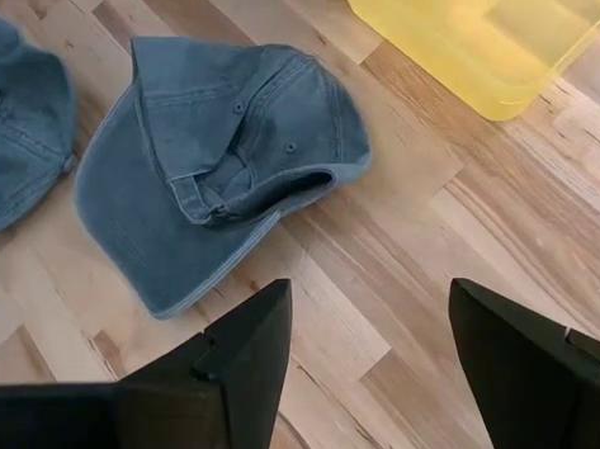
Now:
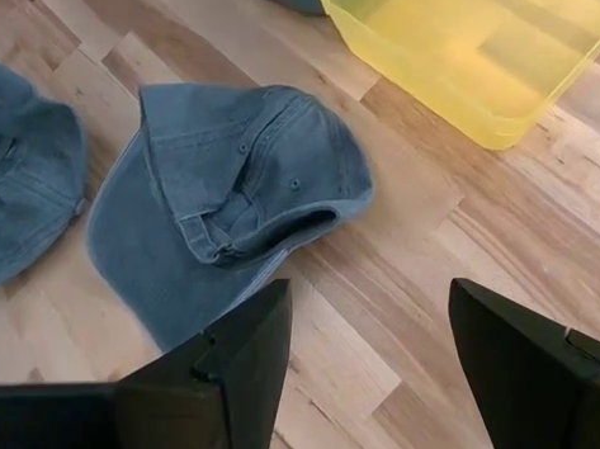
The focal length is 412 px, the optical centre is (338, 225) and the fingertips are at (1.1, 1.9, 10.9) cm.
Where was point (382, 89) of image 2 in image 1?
[384, 53]
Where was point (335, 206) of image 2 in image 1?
[331, 168]
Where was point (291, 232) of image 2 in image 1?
[285, 194]
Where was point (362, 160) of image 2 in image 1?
[360, 125]
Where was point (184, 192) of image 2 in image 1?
[177, 151]
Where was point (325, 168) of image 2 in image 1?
[322, 131]
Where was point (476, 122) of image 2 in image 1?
[479, 91]
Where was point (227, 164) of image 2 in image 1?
[222, 124]
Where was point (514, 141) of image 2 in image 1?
[516, 113]
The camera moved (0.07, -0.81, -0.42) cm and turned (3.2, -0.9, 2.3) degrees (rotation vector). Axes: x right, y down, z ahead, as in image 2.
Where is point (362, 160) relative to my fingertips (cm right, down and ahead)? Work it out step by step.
In image 1: (360, 125)
Lens distortion: small
With the camera's turn undone = (360, 125) rotated by (-3.2, 0.9, -2.3) degrees = (363, 148)
Parallax in y = 148 - 160 = -12 px
Pixels from centre = 148 - 225 = -77 px
Depth = (focal length * move down - pixels from centre * move ahead) / parallax = (412 * (-0.81) - (-77) * (-0.42)) / (-12) = (-333.72 - 32.34) / (-12) = -366.06 / (-12) = 30.5 cm
Right of the camera = (x - centre x) * depth / focal length = (362 - 338) * 30.5 / 412 = 1.8 cm
Down from the camera = (y - centre y) * depth / focal length = (160 - 225) * 30.5 / 412 = -4.8 cm
From the fingertips = (right, down, depth) - fingertips = (1.8, -4.8, 30.5) - (1.1, 1.9, 10.9) = (0.7, -6.7, 19.6) cm
Between the fingers? no
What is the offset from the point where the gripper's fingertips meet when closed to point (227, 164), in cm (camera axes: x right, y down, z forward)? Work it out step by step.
In image 1: (222, 124)
Lens distortion: small
With the camera's turn undone = (222, 124) rotated by (-3.2, 0.9, -2.3) degrees = (227, 153)
Parallax in y = 153 - 164 = -11 px
Pixels from centre = 153 - 225 = -72 px
Depth = (focal length * move down - pixels from centre * move ahead) / parallax = (412 * (-0.81) - (-72) * (-0.42)) / (-11) = (-333.72 - 30.24) / (-11) = -363.96 / (-11) = 33.1 cm
Right of the camera = (x - centre x) * depth / focal length = (227 - 338) * 33.1 / 412 = -8.9 cm
Down from the camera = (y - centre y) * depth / focal length = (164 - 225) * 33.1 / 412 = -4.9 cm
From the fingertips = (right, down, depth) - fingertips = (-8.9, -4.9, 33.1) - (1.1, 1.9, 10.9) = (-10.0, -6.8, 22.2) cm
Between the fingers? no
